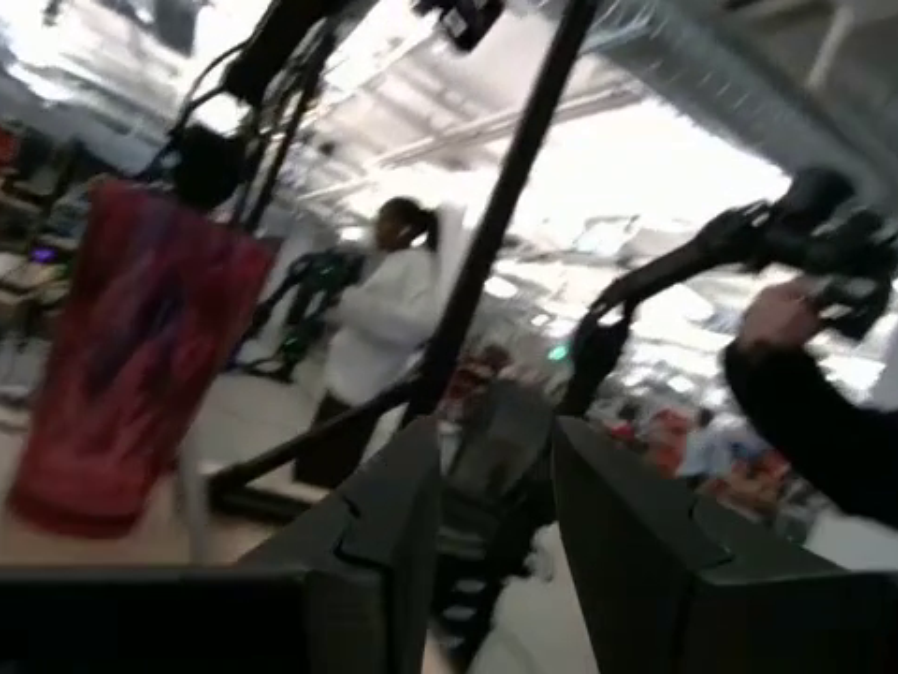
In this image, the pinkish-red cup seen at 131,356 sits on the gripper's left.
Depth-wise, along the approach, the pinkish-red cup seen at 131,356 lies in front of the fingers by 15.4cm.
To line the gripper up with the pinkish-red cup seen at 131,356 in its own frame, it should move 15.4cm left and 4.3cm down.
